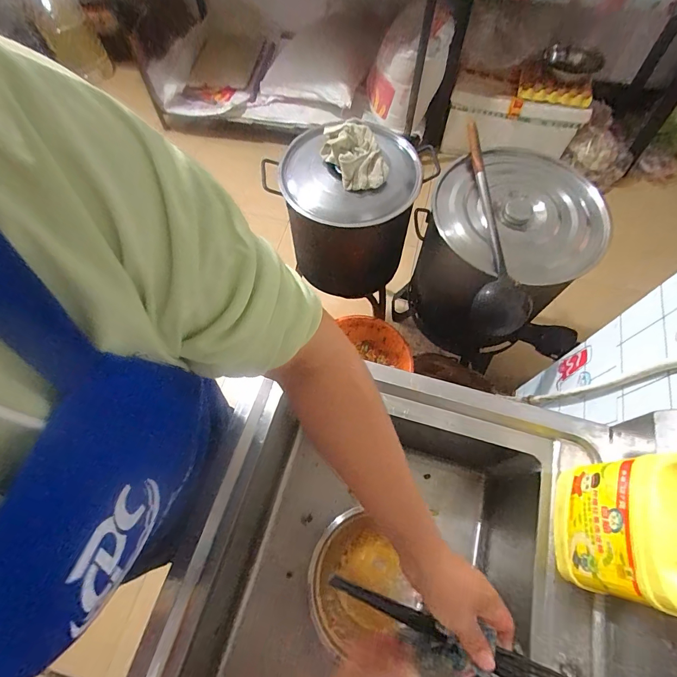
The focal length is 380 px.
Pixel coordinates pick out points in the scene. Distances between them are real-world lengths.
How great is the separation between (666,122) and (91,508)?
2.186 metres

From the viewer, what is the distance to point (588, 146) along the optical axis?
162.9cm

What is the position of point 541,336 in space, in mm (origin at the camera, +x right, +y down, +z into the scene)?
(663, -8, 1256)

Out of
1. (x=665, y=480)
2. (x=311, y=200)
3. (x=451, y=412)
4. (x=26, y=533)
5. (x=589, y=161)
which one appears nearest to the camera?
(x=26, y=533)

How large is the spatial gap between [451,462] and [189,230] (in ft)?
2.280

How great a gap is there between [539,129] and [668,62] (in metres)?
0.446

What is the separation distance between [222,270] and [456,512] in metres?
0.705

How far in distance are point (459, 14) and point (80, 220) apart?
1689 mm

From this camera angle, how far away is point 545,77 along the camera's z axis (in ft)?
5.255

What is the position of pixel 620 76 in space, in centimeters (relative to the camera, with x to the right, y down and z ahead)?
(112.5, -104.2, 153.3)

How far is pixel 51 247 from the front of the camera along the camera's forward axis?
0.174m

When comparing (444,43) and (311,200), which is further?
(444,43)

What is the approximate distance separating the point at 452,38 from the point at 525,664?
72.47 inches

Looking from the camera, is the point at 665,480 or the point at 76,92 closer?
the point at 76,92

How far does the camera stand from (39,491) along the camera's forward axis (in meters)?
0.217

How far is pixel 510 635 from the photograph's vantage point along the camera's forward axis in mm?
361

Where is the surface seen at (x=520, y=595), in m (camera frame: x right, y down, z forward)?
(0.281, 0.398, 0.596)

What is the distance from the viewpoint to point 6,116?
15.5 cm

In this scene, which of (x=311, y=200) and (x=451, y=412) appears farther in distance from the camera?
(x=311, y=200)

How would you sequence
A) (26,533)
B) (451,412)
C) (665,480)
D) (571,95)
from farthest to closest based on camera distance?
(571,95)
(451,412)
(665,480)
(26,533)

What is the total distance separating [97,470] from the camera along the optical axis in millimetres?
241

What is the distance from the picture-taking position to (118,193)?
0.185m

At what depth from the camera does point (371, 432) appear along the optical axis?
34.7cm
